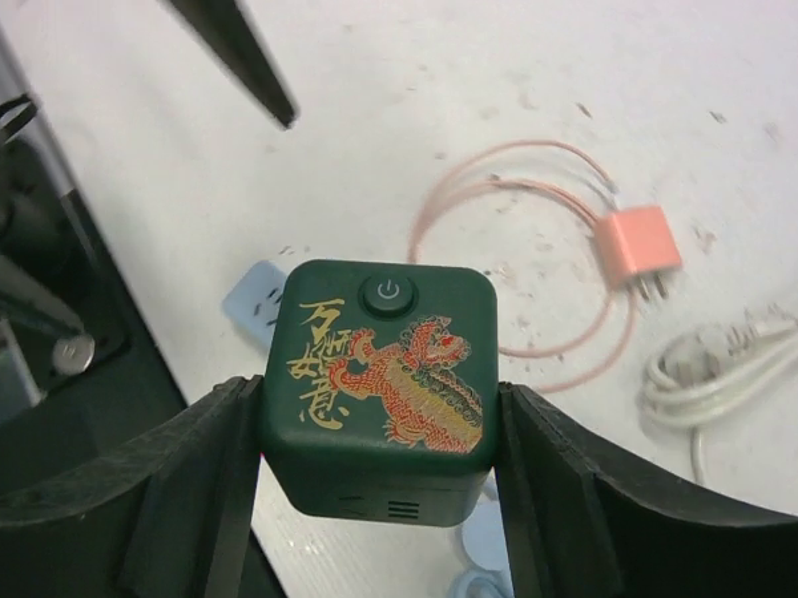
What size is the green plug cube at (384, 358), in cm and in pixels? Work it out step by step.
True size ≈ 6.5 cm
Opposite edges: (371, 520), (392, 264)
Apparent size = √((392 − 371)² + (520 − 264)²) = 257 px
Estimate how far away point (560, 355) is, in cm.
37.1
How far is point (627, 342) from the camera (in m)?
0.37
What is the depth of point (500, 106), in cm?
42.3
